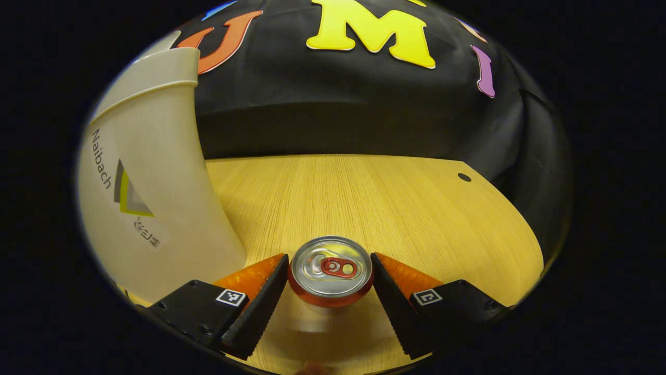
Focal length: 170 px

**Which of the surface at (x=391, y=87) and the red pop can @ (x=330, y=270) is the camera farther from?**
Probably the surface at (x=391, y=87).

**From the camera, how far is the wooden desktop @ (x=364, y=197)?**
That's 324 mm.

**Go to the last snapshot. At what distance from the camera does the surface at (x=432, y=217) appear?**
Around 273 mm.

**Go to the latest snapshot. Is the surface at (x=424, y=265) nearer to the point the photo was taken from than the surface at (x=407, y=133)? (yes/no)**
yes

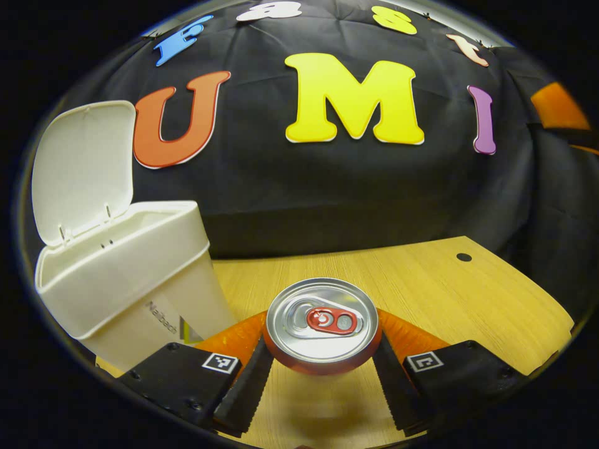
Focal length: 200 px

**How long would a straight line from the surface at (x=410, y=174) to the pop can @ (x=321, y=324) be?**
486 mm

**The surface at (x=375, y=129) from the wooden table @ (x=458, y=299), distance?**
My estimate is 490 mm.

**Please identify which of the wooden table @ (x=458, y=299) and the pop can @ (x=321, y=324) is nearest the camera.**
The pop can.

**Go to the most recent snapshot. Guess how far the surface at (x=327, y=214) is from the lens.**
About 483 mm.

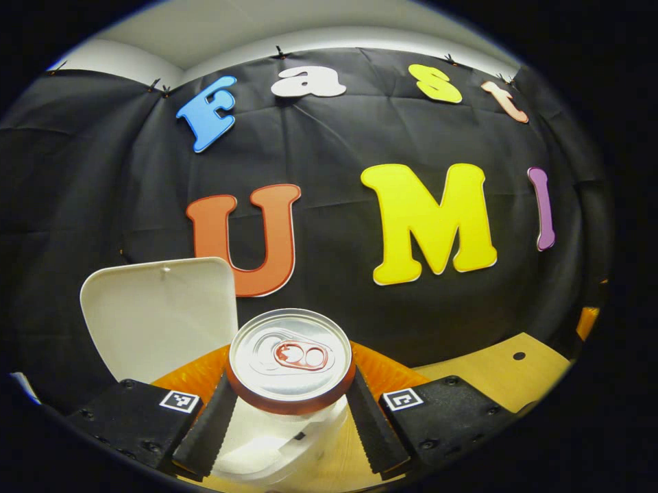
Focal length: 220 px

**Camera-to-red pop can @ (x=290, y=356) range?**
Roughly 104 mm from the viewpoint.

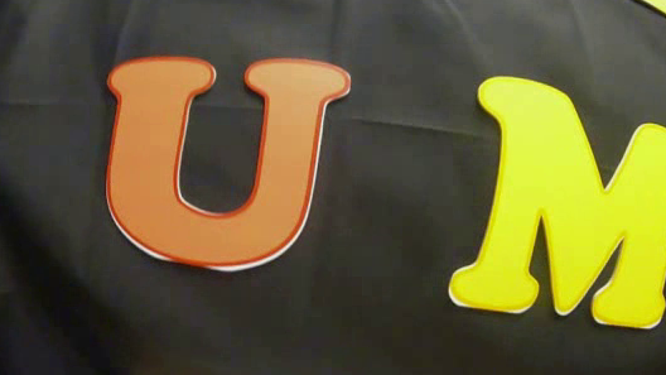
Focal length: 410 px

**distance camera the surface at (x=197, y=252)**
447 mm from the camera.

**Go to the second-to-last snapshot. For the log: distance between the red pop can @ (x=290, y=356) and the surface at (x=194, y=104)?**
They're about 882 mm apart.

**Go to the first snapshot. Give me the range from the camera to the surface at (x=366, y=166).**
Depth: 435 mm.

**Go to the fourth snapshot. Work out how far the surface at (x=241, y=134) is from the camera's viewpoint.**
Its depth is about 457 mm.

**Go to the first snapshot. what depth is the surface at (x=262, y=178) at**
Maybe 372 mm.

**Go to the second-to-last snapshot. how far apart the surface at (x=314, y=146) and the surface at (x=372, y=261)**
It comes to 345 mm.

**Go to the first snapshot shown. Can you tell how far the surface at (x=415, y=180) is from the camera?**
Roughly 384 mm.

